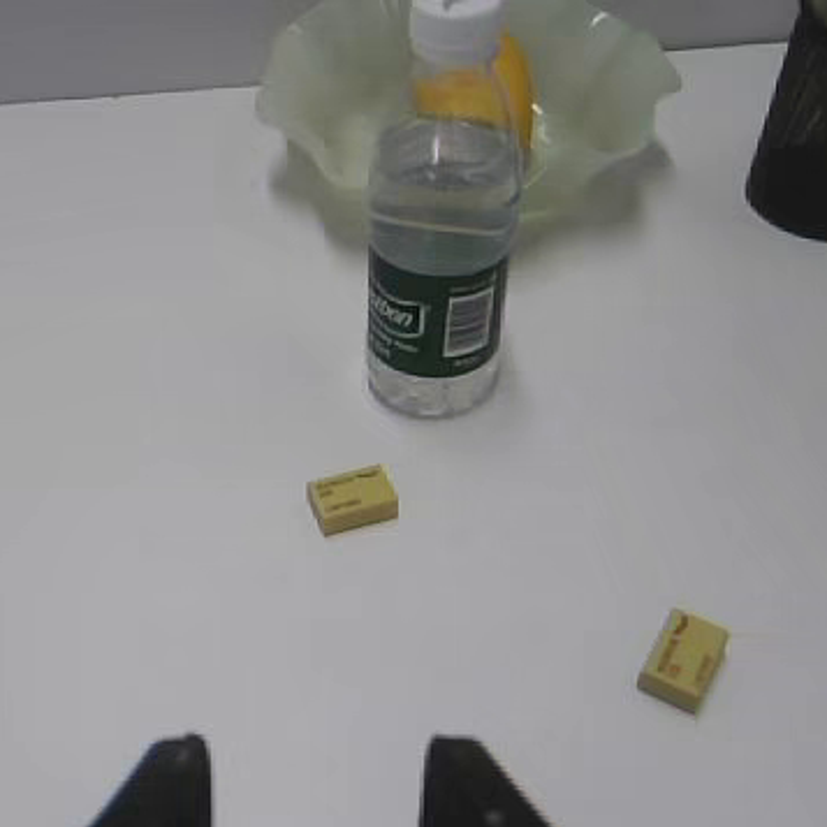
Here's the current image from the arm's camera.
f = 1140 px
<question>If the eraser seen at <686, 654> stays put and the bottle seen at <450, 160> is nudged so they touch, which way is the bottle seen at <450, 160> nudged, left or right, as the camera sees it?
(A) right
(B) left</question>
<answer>A</answer>
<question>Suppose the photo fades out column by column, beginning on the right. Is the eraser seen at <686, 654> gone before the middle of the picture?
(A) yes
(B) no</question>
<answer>A</answer>
